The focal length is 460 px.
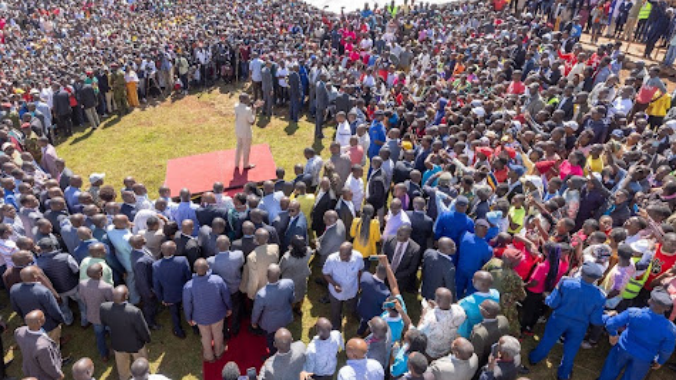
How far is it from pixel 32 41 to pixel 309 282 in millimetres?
19196

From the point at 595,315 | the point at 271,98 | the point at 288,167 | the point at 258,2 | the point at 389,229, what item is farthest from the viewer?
the point at 258,2

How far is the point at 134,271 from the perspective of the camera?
251 inches

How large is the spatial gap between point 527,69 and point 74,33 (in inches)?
802

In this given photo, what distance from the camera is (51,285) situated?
20.4 ft

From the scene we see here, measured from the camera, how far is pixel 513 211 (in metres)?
6.86

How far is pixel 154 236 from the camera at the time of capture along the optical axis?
6.55 m

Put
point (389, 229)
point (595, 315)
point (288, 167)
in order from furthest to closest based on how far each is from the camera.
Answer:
point (288, 167) → point (389, 229) → point (595, 315)

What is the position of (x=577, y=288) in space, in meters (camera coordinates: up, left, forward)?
(-1.13, -2.77, 5.59)

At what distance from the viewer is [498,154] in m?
8.07

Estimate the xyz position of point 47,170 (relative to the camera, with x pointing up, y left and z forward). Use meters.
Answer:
(0.45, 6.45, 9.84)

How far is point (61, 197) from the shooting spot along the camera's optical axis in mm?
7139

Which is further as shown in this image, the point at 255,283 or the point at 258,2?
the point at 258,2

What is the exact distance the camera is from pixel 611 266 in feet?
20.6

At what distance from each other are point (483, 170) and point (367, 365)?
4.23 metres

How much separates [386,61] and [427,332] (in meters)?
10.5

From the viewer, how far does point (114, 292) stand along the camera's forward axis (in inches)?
215

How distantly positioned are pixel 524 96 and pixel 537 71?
203 centimetres

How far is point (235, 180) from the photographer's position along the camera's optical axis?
35.9ft

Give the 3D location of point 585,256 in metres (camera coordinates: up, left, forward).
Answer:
(-0.82, -3.08, 5.98)

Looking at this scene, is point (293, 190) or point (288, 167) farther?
point (288, 167)

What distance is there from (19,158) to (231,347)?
636 centimetres

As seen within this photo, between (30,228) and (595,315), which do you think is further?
(30,228)
